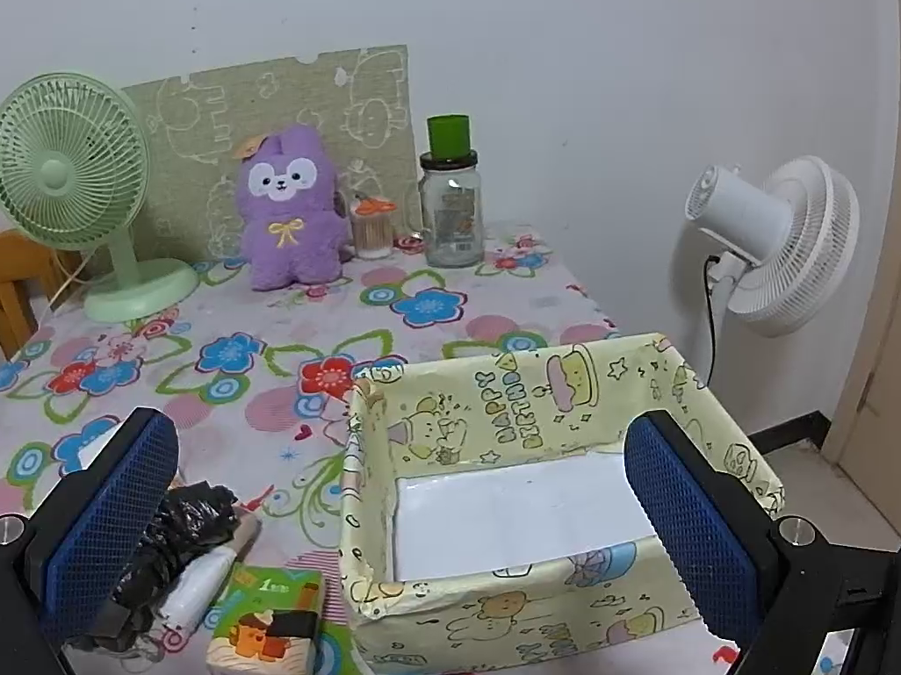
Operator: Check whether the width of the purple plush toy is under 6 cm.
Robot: No.
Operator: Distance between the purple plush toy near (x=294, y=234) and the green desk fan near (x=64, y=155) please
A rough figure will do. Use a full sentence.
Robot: Measured point to point, the purple plush toy near (x=294, y=234) and the green desk fan near (x=64, y=155) are 30 cm apart.
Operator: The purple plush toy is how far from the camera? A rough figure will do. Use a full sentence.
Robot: In camera coordinates, the purple plush toy has a depth of 66 cm.
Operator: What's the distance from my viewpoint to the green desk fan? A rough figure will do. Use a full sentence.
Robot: From the viewpoint of this photo, the green desk fan is 51 cm away.
